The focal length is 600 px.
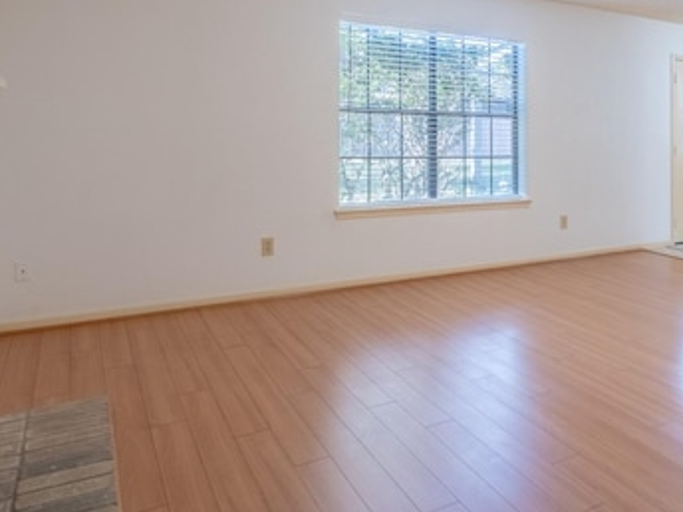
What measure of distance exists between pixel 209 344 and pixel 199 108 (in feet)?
5.14

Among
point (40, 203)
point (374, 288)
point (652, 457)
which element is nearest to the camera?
point (652, 457)

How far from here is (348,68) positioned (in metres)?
4.52

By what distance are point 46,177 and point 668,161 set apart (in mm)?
5556

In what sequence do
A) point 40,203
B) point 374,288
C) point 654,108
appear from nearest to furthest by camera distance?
point 40,203 < point 374,288 < point 654,108

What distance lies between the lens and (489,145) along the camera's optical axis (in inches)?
201

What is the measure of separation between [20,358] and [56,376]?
41cm

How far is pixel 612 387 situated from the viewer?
8.72 ft

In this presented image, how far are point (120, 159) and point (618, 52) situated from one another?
454 cm

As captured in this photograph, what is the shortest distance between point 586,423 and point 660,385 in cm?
56

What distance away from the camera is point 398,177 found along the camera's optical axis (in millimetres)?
4819

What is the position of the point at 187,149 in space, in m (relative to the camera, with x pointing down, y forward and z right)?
(-0.71, 4.15, -0.96)

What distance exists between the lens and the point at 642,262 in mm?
5232

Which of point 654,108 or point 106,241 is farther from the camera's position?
point 654,108

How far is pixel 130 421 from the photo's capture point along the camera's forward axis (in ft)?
8.81

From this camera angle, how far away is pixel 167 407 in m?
2.80

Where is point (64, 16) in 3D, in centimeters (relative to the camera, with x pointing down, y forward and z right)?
(-142, 382, -159)

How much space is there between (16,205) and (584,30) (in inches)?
186

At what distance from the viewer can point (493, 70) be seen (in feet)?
16.4

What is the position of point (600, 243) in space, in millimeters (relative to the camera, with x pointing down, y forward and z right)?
(-121, 5650, 2569)

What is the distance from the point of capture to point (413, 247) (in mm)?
4861

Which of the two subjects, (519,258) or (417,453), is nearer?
(417,453)

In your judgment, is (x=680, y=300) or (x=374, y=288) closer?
(x=680, y=300)
